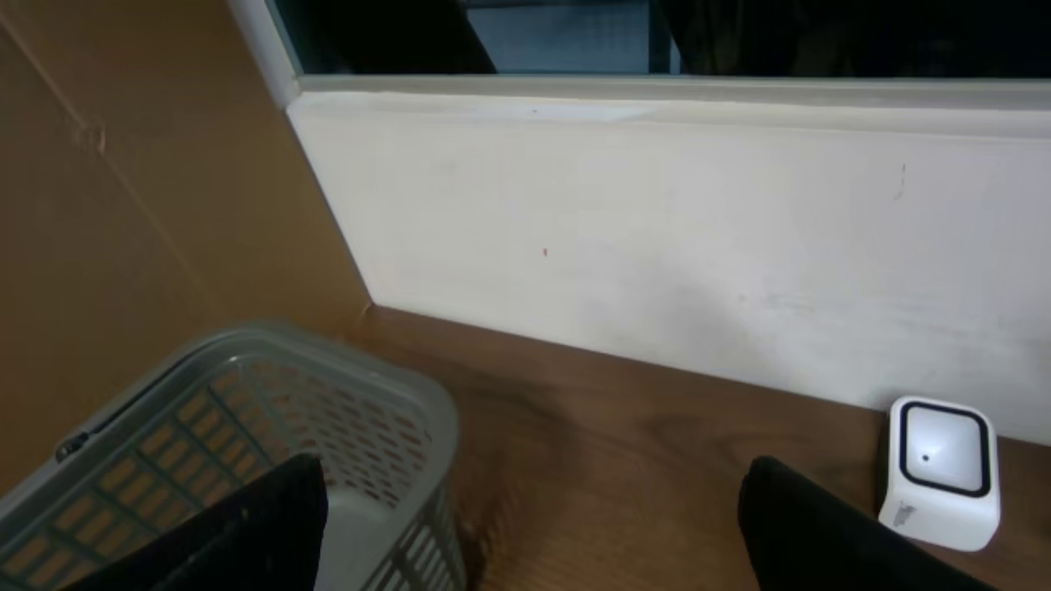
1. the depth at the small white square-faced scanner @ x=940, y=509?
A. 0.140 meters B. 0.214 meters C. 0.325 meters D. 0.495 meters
D. 0.495 meters
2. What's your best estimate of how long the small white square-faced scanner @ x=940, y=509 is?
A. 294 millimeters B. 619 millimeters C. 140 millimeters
C. 140 millimeters
